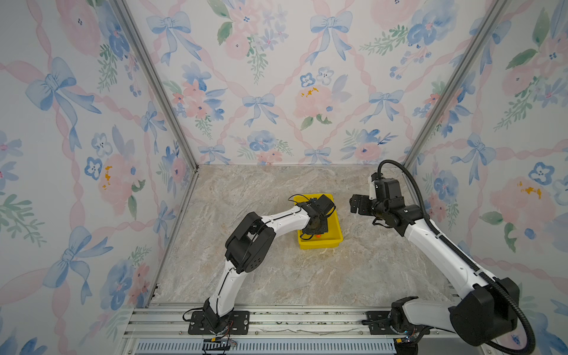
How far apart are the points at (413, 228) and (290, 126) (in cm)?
72.7
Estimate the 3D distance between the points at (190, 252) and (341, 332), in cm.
65.0
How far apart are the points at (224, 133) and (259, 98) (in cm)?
26.1
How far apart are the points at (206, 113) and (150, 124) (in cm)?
23.6
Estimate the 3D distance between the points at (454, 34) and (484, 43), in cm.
10.3
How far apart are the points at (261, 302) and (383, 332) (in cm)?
42.4
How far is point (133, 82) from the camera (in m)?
0.789
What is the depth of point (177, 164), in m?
1.095
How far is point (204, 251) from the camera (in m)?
0.923
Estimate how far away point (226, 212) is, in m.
1.041
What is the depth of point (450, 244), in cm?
48.9
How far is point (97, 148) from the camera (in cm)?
60.9
